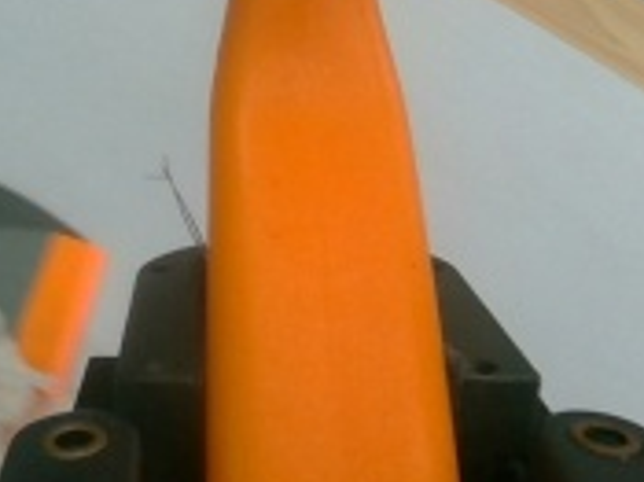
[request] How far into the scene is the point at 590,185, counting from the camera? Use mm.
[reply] 305 mm
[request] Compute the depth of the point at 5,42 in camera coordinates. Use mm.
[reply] 299 mm
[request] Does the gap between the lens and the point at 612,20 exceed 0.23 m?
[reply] Yes
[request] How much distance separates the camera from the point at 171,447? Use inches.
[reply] 3.0 in
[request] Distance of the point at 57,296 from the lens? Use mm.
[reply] 227 mm
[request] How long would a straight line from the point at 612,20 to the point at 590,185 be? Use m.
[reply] 0.139 m
